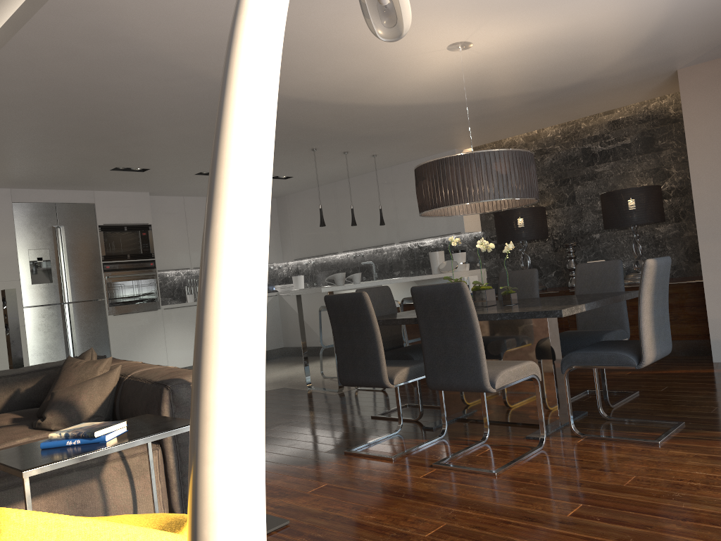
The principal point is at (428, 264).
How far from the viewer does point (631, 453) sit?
3139mm

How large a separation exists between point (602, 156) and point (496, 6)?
3553mm

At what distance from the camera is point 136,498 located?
2.70m

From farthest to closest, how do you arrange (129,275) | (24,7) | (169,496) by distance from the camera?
(129,275)
(24,7)
(169,496)

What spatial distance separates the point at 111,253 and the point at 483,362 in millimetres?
6297

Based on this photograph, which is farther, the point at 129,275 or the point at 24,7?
the point at 129,275

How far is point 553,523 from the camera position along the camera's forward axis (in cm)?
242

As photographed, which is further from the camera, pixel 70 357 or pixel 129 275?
pixel 129 275

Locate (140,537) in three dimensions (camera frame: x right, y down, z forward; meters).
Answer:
(-0.30, 0.28, 0.64)

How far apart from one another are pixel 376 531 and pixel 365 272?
6.79 m

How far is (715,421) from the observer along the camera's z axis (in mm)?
3518

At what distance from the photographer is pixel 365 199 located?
341 inches

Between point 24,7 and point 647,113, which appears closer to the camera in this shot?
point 24,7

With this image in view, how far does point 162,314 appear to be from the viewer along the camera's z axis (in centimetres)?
810

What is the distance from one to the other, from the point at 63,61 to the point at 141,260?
4.74 metres

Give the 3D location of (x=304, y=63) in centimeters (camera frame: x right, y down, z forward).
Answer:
(-82, -133, 412)

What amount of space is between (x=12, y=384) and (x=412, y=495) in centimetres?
303

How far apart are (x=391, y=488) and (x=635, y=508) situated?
116cm

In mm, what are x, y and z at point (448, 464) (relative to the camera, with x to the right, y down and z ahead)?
(101, 1050, 3249)

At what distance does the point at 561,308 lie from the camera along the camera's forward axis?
10.7ft

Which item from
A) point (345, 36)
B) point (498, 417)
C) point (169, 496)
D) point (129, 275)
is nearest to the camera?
point (169, 496)

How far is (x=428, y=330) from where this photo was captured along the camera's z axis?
3.24 meters

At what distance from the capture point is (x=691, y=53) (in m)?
4.87
